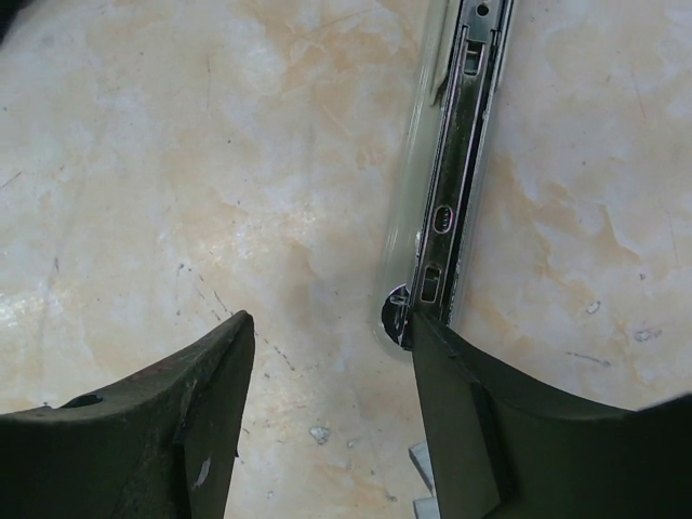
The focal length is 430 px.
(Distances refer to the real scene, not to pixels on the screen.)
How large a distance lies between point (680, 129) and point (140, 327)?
240 millimetres

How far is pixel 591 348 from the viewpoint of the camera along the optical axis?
0.581 ft

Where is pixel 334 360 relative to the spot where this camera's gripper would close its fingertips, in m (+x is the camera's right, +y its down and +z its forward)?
(-0.001, 0.023, 0.037)

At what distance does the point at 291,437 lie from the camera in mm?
192

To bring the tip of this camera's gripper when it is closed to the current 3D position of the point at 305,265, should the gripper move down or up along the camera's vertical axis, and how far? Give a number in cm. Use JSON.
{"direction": "up", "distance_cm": 1.9}

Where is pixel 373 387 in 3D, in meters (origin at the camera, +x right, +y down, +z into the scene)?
(0.012, 0.055, 0.186)

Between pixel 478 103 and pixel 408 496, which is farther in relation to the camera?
pixel 408 496

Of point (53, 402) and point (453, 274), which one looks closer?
point (453, 274)

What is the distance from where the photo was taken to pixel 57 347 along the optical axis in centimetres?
19.5

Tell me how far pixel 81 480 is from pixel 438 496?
0.091m

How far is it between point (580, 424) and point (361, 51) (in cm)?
16.1

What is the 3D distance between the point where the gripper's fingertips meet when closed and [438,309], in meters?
0.039

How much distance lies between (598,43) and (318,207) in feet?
0.416

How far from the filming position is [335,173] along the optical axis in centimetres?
17.6

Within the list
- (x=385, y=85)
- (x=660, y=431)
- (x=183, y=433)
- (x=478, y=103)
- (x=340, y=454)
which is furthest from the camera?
(x=340, y=454)

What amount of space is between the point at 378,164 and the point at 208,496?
0.428 ft

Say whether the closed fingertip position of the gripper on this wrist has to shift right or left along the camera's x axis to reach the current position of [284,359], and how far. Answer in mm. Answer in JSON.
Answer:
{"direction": "left", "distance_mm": 23}

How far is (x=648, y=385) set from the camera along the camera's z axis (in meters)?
0.177

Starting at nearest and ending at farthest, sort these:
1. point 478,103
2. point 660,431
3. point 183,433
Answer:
point 660,431, point 183,433, point 478,103

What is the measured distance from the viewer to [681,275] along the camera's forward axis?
0.171 metres

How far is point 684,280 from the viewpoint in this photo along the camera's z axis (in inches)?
6.73

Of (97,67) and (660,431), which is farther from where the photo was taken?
(97,67)

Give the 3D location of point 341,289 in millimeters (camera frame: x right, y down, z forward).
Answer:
(-2, 11, 182)

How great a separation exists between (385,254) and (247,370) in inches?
2.97

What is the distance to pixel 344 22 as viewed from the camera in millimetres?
169

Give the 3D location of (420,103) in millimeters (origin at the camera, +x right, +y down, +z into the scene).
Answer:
(30, -64, 170)

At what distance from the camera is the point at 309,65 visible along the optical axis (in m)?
0.172
